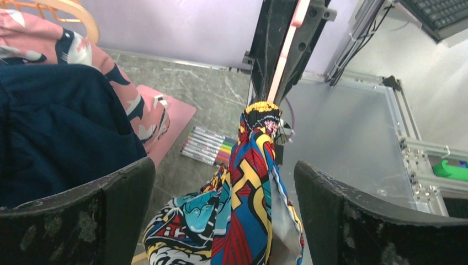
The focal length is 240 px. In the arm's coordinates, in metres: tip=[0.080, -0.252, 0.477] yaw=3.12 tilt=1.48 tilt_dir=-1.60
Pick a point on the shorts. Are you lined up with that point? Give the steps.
Shorts: at (256, 183)
Going straight down, the gripper lands at: (210, 255)
Error right in the picture ~ 0.025 m
Error up in the picture ~ -0.004 m
Picture right, in the arm's axes = (cos(yaw), sin(yaw)) = (cos(3.12), sin(3.12)) = (-1.000, 0.022)
Picture up, in the arm's axes = (-sin(yaw), cos(yaw)) = (-0.022, -1.000)
Move = error right * picture right + error up * picture up = 0.025 * (-1.000, 0.022) + (-0.004) * (-0.022, -1.000) = (-0.025, 0.005) m
Target = tip + move = (0.080, -0.252) + (-0.025, 0.005) = (0.055, -0.247) m
Length of the move = sqrt((-0.025)**2 + 0.005**2) = 0.025 m
Lined up (within 0.02 m)? 0.025 >= 0.02, so no
